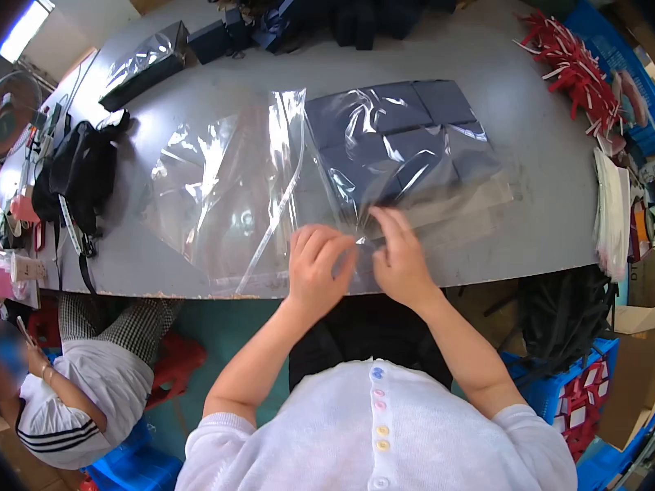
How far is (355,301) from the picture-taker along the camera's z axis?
412mm

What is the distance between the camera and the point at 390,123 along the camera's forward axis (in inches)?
13.03

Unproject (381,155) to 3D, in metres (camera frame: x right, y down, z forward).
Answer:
(0.073, -0.123, 0.326)

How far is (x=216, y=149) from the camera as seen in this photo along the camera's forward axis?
41.5 cm

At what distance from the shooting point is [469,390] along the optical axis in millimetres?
301

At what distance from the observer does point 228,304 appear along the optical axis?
42.33 inches

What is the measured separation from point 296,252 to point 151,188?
371mm

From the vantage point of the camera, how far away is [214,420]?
0.242 metres

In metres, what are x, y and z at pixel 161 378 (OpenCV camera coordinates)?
(-0.730, 0.569, 0.816)

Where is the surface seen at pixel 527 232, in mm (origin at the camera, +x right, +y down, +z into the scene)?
(390, -28, 382)

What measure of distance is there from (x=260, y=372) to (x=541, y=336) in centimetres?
65.0

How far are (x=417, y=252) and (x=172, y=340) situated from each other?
103.0 centimetres

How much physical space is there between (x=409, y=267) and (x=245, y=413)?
324 millimetres

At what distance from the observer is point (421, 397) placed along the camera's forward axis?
230mm

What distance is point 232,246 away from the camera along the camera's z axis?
39.4 cm

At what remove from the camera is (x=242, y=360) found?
31.9 centimetres
